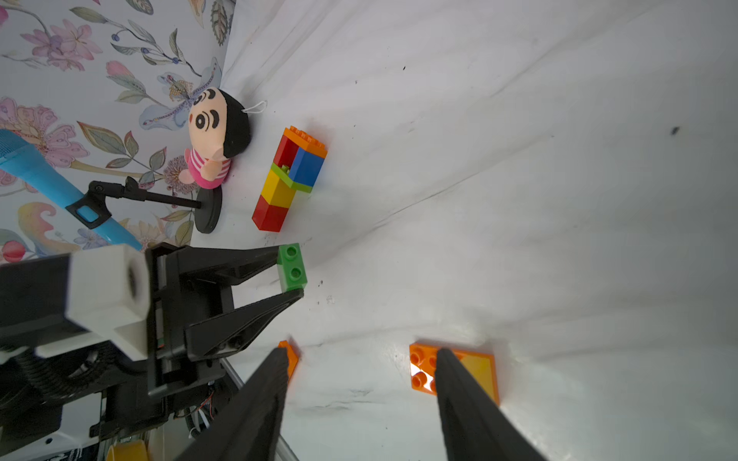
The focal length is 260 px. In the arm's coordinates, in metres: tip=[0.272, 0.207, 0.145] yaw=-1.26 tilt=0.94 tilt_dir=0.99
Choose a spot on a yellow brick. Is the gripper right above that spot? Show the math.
Yellow brick: pixel (278, 194)
Where the gripper would land: (476, 325)
Gap right in the image ≈ -0.236 m
Gap up in the image ≈ 0.137 m
Image right, in the arm's axes = (cos(yaw), sin(yaw)) = (cos(-1.26), sin(-1.26)) = (0.306, -0.952)
Image up, in the arm's axes = (-sin(yaw), cos(yaw)) = (0.952, 0.306)
Move = gap right · image right + gap up · image up = -0.236 · (0.306, -0.952) + 0.137 · (0.952, 0.306) = (0.058, 0.267) m
New position = tip + move = (0.272, 0.207) + (0.058, 0.267) = (0.330, 0.474) m
Distance to move = √(0.058² + 0.267²) = 0.273 m
Lined up (within 0.02 m)? 0.273 ≥ 0.02, so no
